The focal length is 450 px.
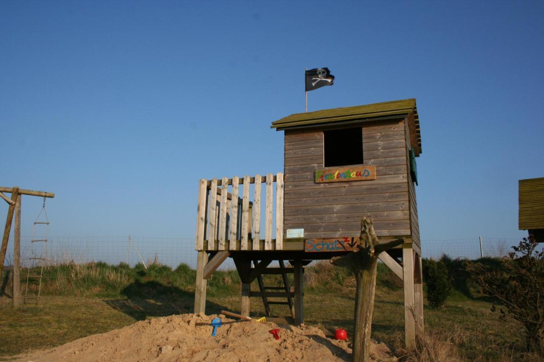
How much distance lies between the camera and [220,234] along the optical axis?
11133mm

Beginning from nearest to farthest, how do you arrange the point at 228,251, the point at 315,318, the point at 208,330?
the point at 208,330, the point at 228,251, the point at 315,318

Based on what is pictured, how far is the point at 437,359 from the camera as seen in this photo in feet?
25.1

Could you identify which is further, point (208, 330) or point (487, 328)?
point (487, 328)

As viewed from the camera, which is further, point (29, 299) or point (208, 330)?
point (29, 299)

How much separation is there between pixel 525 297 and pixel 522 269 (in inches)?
20.7

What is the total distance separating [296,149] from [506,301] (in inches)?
219

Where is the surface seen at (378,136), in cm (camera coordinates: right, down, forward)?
(248, -103, 1034)

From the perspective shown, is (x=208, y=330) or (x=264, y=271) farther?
(x=264, y=271)

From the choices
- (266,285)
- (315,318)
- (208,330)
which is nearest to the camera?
(208,330)

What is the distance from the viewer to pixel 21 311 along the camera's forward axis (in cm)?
1400

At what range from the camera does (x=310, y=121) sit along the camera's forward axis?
1084 cm

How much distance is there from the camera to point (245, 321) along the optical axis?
9.30m

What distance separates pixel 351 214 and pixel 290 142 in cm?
246

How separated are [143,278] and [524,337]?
51.7 feet

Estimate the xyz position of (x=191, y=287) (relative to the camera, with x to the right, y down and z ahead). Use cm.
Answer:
(-364, 487, 2028)

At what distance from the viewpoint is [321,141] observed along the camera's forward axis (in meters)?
10.9

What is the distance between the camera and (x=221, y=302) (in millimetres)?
17766

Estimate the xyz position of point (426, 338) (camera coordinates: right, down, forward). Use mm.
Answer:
(2904, 2964, 8391)

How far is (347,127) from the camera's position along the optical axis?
35.3ft

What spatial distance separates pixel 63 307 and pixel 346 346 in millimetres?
10961

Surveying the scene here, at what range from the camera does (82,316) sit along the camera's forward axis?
13.7 metres

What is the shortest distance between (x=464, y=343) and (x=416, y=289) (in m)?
2.43
